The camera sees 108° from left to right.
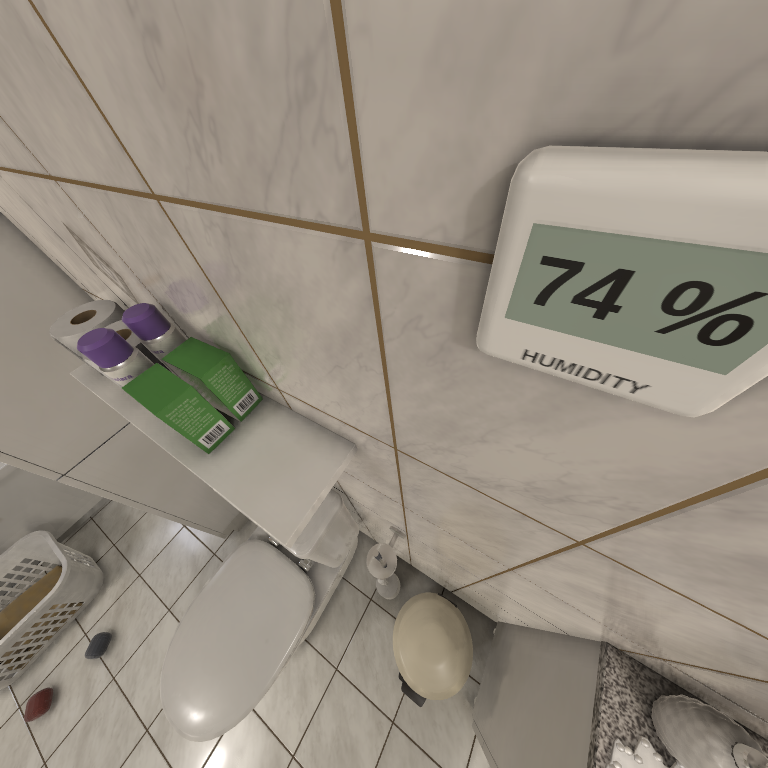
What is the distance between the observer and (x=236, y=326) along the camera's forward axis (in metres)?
0.323

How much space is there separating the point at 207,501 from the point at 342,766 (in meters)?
1.056

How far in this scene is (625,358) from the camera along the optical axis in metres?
0.100

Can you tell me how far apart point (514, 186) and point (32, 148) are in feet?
1.486

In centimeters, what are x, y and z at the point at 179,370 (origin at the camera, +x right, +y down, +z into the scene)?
(-28.1, -1.9, 38.4)

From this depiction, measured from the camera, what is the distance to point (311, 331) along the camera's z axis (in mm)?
240

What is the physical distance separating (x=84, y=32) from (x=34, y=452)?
0.958 meters

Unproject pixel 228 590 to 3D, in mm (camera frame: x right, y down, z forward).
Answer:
(-518, 688, 930)

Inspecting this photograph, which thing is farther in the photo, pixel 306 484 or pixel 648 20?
pixel 306 484

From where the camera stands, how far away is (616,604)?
0.323m

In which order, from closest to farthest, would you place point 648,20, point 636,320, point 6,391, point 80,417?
point 648,20 → point 636,320 → point 6,391 → point 80,417

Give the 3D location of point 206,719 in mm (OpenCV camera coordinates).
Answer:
(-480, 907, 755)

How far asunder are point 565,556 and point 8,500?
2.155 metres

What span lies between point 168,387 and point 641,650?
743 mm

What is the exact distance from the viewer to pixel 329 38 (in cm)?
9.4

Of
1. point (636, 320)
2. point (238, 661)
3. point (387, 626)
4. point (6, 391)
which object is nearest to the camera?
point (636, 320)

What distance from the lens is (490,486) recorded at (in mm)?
274

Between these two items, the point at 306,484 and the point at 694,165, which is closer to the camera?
the point at 694,165

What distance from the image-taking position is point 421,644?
858 mm

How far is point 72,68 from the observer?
16.7cm

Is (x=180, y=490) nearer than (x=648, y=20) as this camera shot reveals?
No

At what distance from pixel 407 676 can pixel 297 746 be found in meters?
0.604

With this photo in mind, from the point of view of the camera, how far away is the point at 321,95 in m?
0.108
